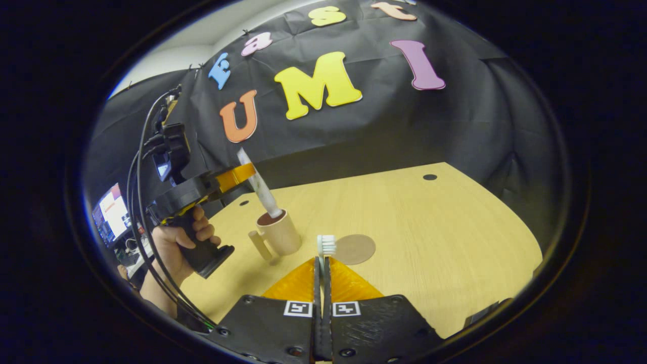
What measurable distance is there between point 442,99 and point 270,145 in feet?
2.685

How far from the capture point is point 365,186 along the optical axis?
57.6cm

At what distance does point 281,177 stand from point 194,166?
0.706m

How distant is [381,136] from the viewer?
0.591m

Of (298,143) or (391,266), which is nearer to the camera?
(391,266)

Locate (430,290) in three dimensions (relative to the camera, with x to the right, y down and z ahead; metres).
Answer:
(0.156, 0.177, 0.154)

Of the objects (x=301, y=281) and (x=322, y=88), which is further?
(x=322, y=88)

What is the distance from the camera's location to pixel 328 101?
23.52 inches

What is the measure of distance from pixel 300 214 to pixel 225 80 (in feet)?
3.902

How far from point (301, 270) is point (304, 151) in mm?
654

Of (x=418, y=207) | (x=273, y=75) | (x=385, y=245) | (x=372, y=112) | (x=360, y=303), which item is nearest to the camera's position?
(x=360, y=303)

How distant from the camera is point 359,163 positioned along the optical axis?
2.206ft

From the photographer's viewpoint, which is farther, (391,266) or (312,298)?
(391,266)

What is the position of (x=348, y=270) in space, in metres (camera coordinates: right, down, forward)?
(0.018, 0.076, 0.113)

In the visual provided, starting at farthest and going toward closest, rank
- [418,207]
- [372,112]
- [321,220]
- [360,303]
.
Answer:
[372,112] → [321,220] → [418,207] → [360,303]

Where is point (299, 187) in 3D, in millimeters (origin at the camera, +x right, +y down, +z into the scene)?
(-121, 4, 762)

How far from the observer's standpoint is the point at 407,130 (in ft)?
1.782

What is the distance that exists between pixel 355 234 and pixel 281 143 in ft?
1.946

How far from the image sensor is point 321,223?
42.9cm

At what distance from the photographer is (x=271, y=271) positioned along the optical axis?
289 mm

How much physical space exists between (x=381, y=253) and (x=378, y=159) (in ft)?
1.545

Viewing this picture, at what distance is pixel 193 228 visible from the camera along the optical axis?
156mm

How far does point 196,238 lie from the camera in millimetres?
156
